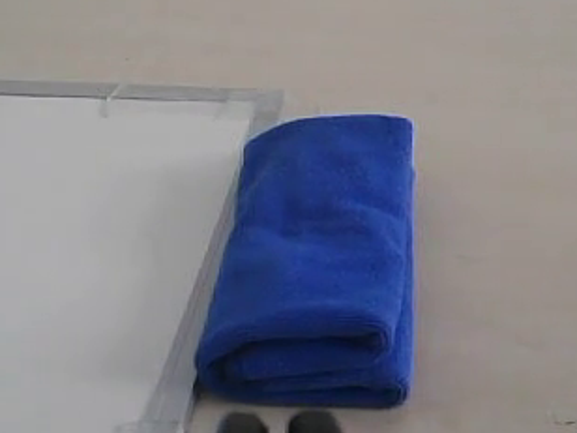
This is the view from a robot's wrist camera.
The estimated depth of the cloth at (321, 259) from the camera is 14.7 in.
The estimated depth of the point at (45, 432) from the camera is 13.6 in.
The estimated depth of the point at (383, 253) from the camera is 14.8 in.
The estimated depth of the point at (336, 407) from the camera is 13.8 in.
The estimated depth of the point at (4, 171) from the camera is 19.6 in.
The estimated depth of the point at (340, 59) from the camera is 23.1 in.
